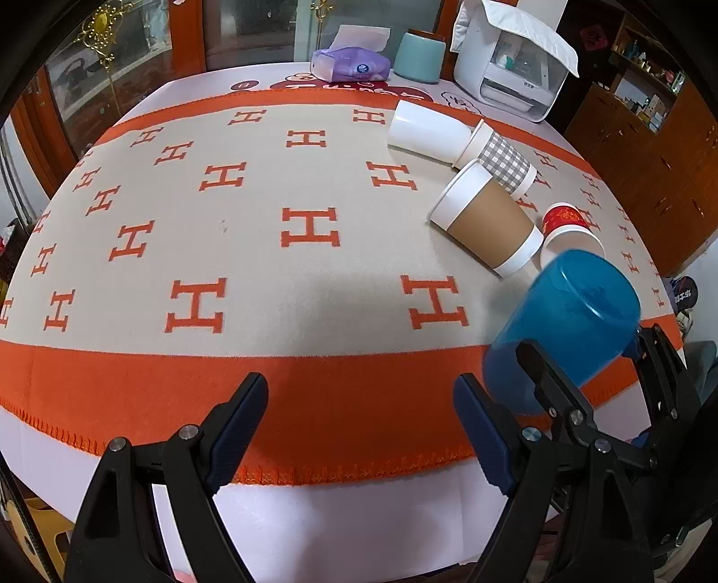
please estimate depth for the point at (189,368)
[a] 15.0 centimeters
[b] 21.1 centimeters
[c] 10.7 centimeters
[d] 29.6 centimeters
[a]
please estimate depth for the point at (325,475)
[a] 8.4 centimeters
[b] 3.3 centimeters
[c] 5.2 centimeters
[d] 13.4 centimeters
[d]
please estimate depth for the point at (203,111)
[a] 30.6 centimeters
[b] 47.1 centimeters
[a]
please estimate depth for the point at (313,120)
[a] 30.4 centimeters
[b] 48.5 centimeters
[a]
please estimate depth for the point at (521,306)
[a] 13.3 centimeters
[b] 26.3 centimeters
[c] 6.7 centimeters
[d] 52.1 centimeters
[a]
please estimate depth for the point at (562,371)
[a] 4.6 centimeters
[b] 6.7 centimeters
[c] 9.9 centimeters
[c]
